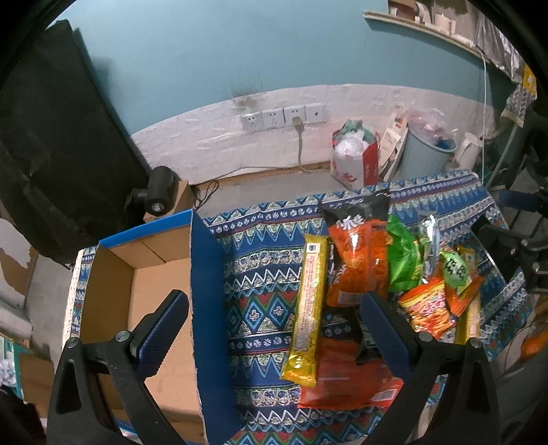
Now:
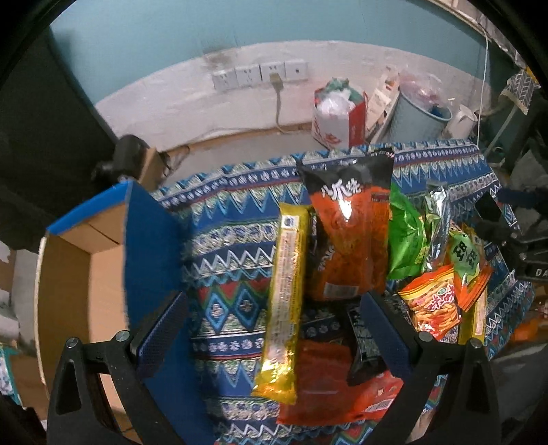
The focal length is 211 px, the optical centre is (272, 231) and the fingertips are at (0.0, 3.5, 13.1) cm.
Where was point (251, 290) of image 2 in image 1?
[282, 299]
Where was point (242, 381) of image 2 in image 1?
[271, 371]
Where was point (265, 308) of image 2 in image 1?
[293, 313]
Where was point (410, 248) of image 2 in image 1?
[406, 266]
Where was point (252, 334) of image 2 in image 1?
[282, 332]
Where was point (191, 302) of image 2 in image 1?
[232, 309]
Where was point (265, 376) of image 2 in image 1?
[290, 362]
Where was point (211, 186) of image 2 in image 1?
[250, 219]
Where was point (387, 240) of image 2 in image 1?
[387, 260]
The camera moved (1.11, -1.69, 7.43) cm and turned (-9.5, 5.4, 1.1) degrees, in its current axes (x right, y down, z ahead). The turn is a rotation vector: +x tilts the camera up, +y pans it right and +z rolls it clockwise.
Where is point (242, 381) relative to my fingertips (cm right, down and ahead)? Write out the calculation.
In image 1: (271, 371)
Lens distortion: too large to triangulate
Estimated depth ≈ 18.0 cm
Right of the camera ≈ -3.2 cm
Down from the camera ≈ 16.0 cm
Offset = (right, down, depth) − fingertips = (-3.2, 16.0, 18.0) − (0.0, 3.5, 13.1) = (-3.2, 12.5, 4.9) cm
If I closed now, would that point be between the fingertips? no
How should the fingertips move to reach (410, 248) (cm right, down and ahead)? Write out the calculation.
In image 1: (406, 266)
Lens distortion: too large to triangulate
Estimated depth ≈ 20.0 cm
Right of the camera ≈ 15.6 cm
Down from the camera ≈ 2.0 cm
Offset = (right, down, depth) − fingertips = (15.6, 2.0, 20.0) − (0.0, 3.5, 13.1) = (15.6, -1.5, 6.9) cm
If I closed now, would that point be between the fingertips? no
